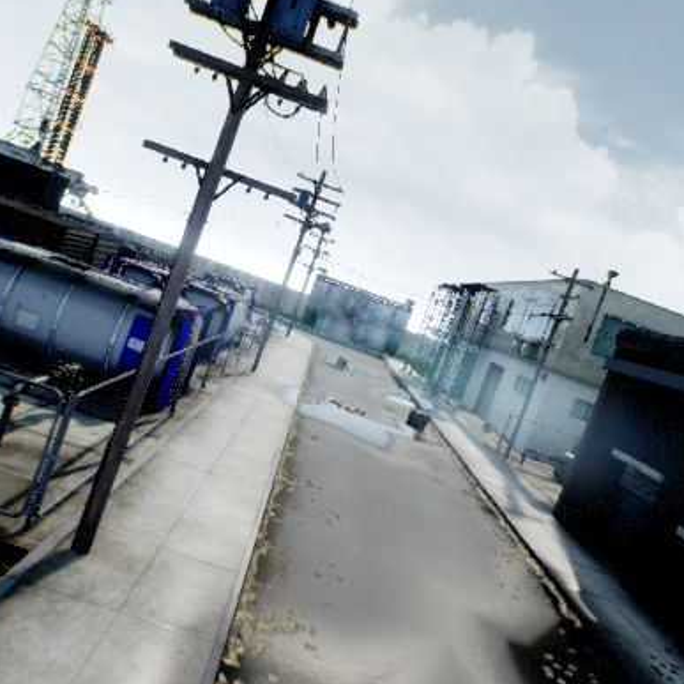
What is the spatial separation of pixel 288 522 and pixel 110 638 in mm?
5792

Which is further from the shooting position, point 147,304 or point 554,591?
point 147,304

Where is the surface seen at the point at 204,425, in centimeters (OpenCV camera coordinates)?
(-398, 239, 1657)

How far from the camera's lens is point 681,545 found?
562 inches

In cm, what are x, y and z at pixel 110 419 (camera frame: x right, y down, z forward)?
(-578, 193, 1435)

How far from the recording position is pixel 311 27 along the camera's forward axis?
25.7ft

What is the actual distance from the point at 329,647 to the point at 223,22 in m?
9.33

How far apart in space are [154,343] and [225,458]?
6.89 m

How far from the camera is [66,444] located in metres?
12.1

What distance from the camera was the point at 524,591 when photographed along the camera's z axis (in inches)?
534

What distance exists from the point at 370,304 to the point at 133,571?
5640 cm

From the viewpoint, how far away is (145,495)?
11.1m

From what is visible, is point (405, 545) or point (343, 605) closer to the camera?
point (343, 605)

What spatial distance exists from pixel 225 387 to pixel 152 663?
15196mm

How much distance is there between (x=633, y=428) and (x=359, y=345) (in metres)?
47.7

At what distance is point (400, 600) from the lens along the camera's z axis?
36.3 feet

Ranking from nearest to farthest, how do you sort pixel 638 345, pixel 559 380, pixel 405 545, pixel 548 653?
pixel 548 653 < pixel 405 545 < pixel 638 345 < pixel 559 380

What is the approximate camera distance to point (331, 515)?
45.7 ft

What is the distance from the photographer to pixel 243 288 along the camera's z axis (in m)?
40.5

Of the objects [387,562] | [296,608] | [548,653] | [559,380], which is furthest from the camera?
[559,380]

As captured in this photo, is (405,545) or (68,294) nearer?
(405,545)

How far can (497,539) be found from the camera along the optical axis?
1646 centimetres

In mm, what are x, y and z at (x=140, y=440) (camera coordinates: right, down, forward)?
(-4793, 2344, 13692)
